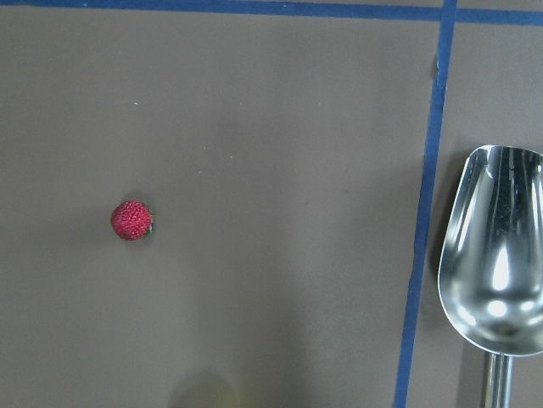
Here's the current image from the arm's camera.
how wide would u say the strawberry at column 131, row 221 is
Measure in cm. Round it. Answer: 3 cm.
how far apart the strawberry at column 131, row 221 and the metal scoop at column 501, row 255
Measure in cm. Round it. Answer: 28 cm.
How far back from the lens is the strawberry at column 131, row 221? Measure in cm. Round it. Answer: 31 cm.
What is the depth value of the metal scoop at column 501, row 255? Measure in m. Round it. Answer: 0.29 m.
